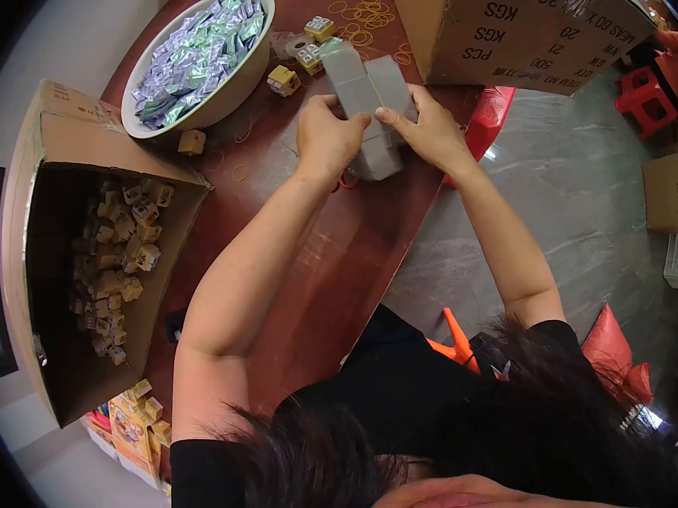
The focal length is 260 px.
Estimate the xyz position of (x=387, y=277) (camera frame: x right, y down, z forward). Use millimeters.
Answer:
(76, 36, 399)

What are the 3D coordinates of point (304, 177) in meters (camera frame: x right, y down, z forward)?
(-0.032, -0.071, 0.236)

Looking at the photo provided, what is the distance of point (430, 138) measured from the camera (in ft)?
0.899

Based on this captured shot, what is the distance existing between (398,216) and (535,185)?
3.006 feet

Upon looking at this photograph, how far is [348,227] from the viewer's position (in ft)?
1.332

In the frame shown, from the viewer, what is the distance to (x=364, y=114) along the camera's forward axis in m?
0.296

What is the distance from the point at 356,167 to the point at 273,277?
0.684 feet

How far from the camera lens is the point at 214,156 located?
44.5 cm

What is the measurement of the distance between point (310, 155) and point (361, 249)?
0.632 feet

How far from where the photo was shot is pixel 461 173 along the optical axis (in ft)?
0.882

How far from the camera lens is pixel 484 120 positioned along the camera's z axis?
0.535 metres

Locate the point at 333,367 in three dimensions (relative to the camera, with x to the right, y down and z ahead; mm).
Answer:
(-12, 196, 422)

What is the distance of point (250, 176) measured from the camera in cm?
42.9

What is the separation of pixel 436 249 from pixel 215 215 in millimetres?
836

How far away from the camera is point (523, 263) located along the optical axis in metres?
0.269

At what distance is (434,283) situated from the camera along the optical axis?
1.016m

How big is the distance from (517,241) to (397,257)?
0.601 ft
